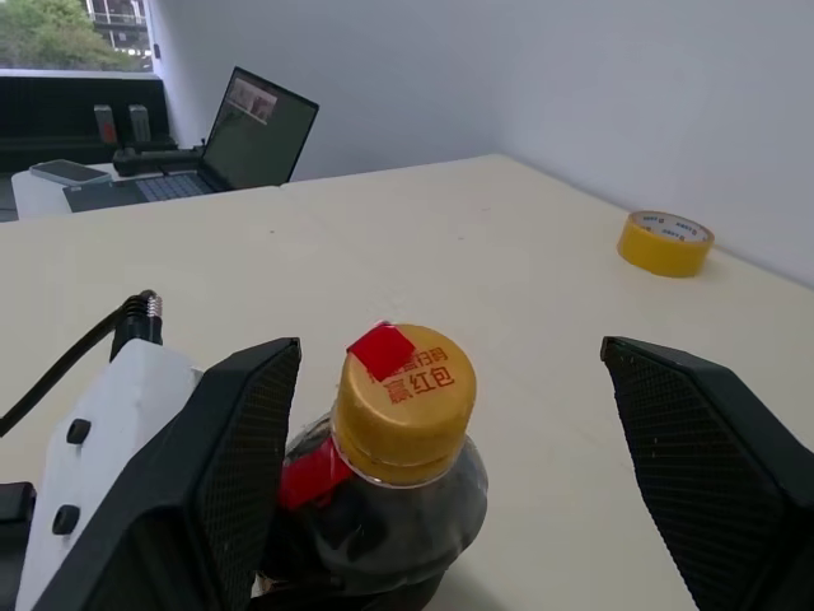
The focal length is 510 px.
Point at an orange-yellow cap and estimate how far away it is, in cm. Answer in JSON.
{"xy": [400, 425], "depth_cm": 9.7}
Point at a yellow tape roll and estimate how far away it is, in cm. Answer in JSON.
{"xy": [668, 245], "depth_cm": 49.1}
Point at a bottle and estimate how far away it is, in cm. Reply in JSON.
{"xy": [383, 503], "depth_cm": 11.7}
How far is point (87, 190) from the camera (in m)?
0.893
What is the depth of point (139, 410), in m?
0.105
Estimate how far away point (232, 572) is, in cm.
6.8
